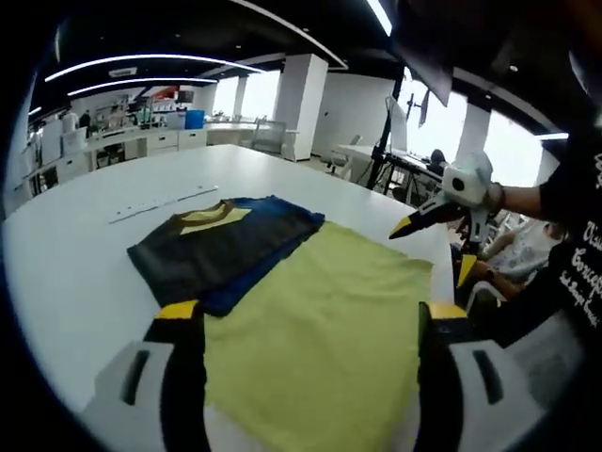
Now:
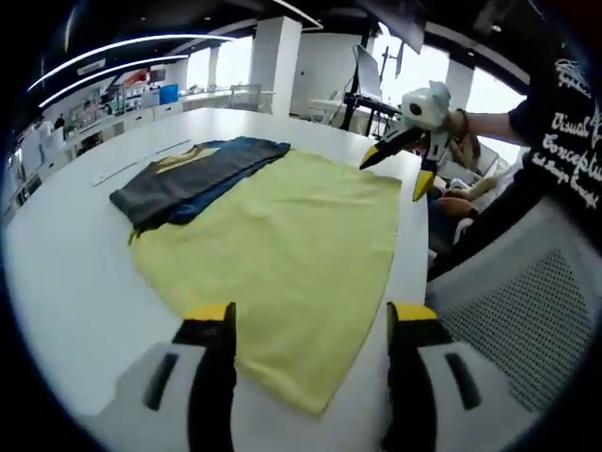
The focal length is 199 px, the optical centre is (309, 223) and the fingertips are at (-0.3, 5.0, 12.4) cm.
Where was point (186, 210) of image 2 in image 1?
[221, 299]
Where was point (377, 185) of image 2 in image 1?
[411, 271]
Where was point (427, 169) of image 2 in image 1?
[470, 252]
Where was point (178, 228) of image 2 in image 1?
[213, 320]
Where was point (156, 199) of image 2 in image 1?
[186, 277]
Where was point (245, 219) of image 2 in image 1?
[287, 320]
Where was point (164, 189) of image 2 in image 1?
[192, 263]
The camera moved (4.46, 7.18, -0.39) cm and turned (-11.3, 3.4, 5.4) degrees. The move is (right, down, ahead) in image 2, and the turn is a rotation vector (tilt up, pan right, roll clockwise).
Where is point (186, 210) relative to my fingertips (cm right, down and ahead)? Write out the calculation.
In image 1: (221, 299)
Lens distortion: too large to triangulate
Estimated depth ~ 20.6 cm
Right of the camera ~ -14.7 cm
Down from the camera ~ -1.5 cm
From the fingertips = (right, down, depth) - fingertips = (-14.7, -1.5, 20.6) - (-0.3, 5.0, 12.4) = (-14.4, -6.5, 8.2) cm
Between the fingers? no
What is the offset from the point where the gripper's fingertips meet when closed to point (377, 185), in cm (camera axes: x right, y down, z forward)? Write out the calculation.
In image 1: (411, 271)
Lens distortion: too large to triangulate
Estimated depth ~ 33.3 cm
Right of the camera ~ 12.1 cm
Down from the camera ~ -6.7 cm
From the fingertips = (right, down, depth) - fingertips = (12.1, -6.7, 33.3) - (-0.3, 5.0, 12.4) = (12.4, -11.7, 20.9) cm
Between the fingers? no
